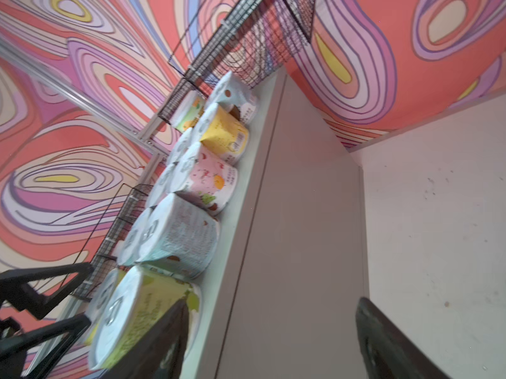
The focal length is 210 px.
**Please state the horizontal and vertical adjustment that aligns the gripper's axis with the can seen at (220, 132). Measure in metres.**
left: 0.062, up: 0.021

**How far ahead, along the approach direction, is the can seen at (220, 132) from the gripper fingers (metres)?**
0.234

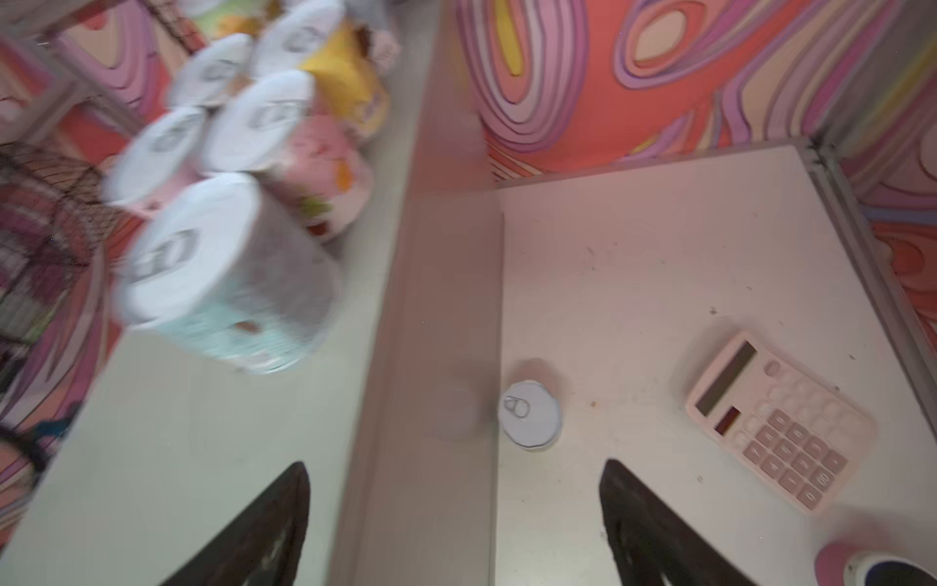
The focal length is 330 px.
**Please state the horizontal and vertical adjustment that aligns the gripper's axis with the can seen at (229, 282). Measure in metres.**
left: 0.084, up: 0.033

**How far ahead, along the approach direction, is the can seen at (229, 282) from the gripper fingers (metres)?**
0.055

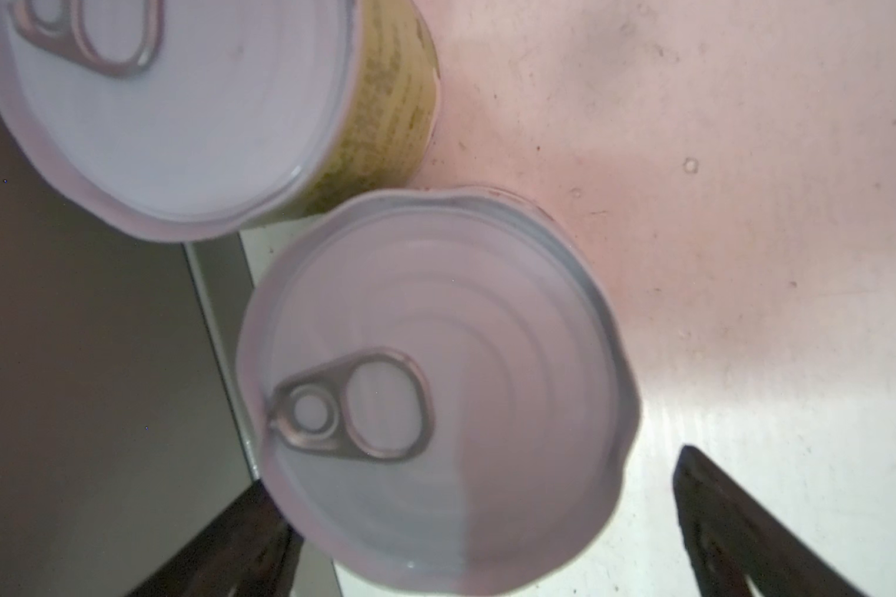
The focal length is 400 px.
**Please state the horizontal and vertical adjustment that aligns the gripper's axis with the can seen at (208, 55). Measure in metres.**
left: 0.048, up: 0.084

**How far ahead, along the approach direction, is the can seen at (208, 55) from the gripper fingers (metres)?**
0.016

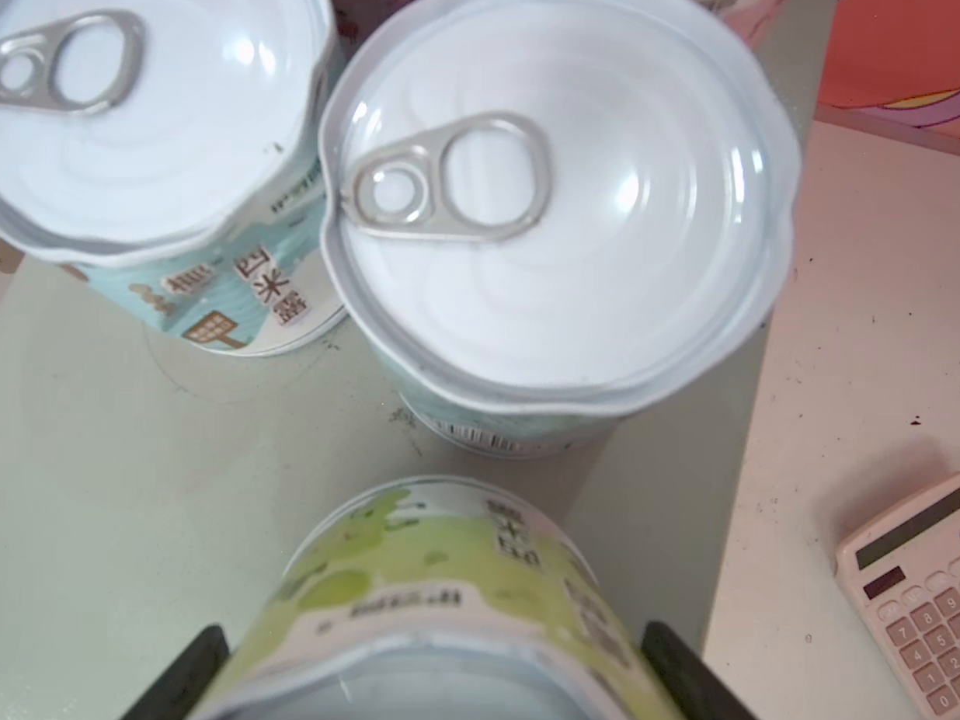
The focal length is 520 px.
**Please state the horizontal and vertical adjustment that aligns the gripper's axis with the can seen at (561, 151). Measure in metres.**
right: 0.024, up: 0.077

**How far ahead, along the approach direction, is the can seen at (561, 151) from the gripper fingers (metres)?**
0.029

